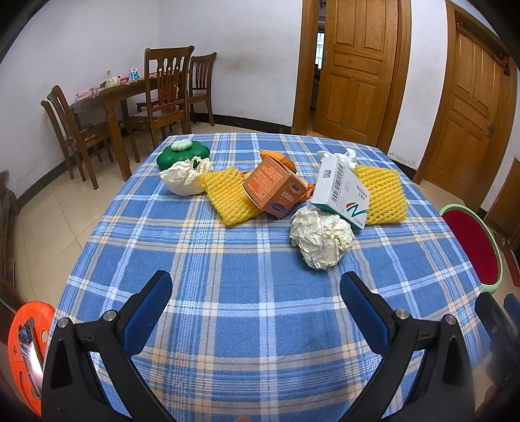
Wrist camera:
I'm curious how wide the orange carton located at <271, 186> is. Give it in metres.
0.059
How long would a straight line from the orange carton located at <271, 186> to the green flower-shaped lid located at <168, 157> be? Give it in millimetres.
204
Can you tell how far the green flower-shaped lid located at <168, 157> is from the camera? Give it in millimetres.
303
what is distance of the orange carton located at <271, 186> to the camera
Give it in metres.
0.201
